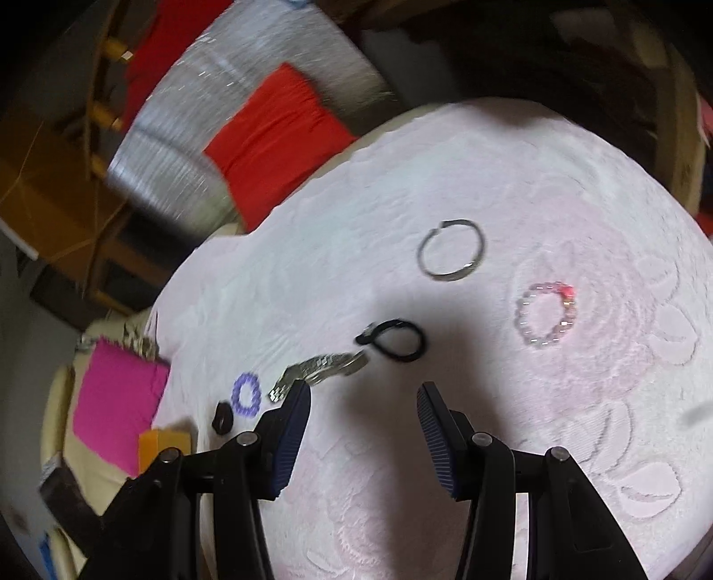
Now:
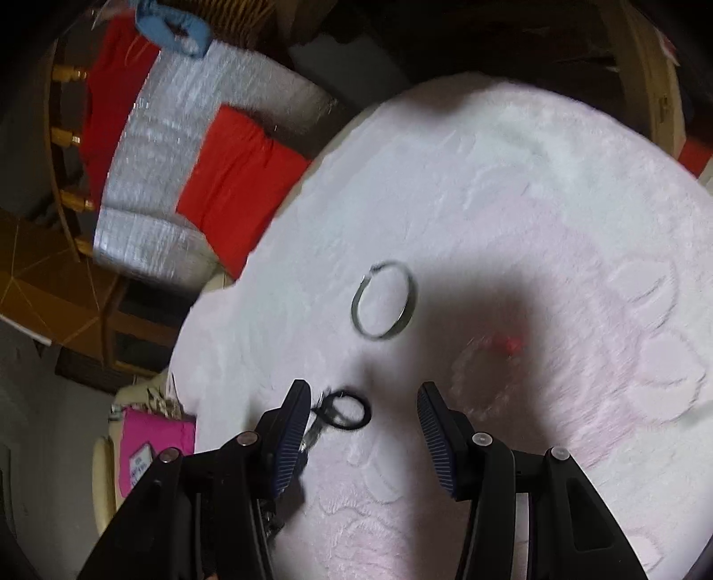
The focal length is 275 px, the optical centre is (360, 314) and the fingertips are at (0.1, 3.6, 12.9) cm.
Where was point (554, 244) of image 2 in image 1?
[597, 233]
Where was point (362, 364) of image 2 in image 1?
[422, 299]
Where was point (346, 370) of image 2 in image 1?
[402, 304]
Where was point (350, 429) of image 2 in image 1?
[400, 358]
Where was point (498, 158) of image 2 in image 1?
[558, 169]
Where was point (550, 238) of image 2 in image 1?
[594, 229]
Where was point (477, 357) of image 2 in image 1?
[538, 297]
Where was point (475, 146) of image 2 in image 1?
[539, 156]
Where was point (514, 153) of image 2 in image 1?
[571, 168]
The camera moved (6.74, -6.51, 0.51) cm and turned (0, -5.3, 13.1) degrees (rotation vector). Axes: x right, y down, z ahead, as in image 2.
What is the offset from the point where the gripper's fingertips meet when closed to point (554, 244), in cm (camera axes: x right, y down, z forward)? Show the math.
Same point in image 1: (597, 233)
Lens distortion: too large to triangulate
Depth ≈ 12.5 cm
Right of the camera ≈ 11.1 cm
Down from the camera ≈ -4.0 cm
Offset = (right, down, depth) - fingertips = (11.1, -4.0, 12.5) - (0.1, 3.6, 12.9) = (11.0, -7.6, -0.4) cm
Between the fingers? no
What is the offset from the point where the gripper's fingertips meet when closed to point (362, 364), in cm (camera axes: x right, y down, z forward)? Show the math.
Same point in image 1: (422, 299)
Lens distortion: small
Without the rotation = (422, 299) rotated by (0, 5.3, -13.1) degrees = (444, 282)
Shift in x = 444 - 362 = 82 px
Pixels from centre = 444 - 360 = 84 px
Depth = (focal length × move right - pixels from centre × move ahead) / shift = (275 × 6.74 - 84 × 0.51) / 82 = (1853.5 - 42.84) / 82 = 1810.66 / 82 = 22.1 cm
Right of the camera = (x - centre x) × depth / focal length = (362 - 360) × 22.1 / 275 = 0.2 cm
Down from the camera = (y - centre y) × depth / focal length = (364 - 314) × 22.1 / 275 = 4.0 cm
Offset = (right, down, depth) - fingertips = (0.2, 4.0, 22.1) - (0.1, 3.6, 12.9) = (0.1, 0.4, 9.2) cm
Between the fingers? no
